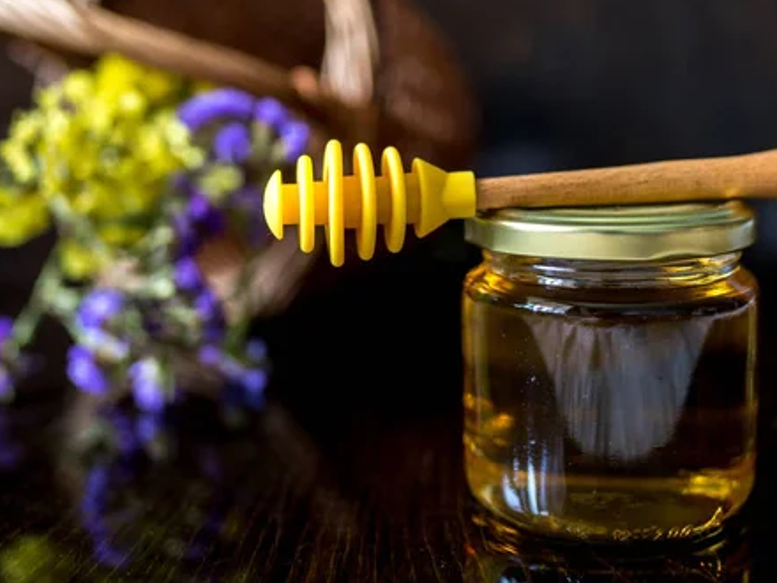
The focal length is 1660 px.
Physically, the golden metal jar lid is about 2.7 inches in length.
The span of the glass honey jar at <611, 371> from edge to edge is 2.7 inches.
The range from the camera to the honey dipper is 15.6 inches.
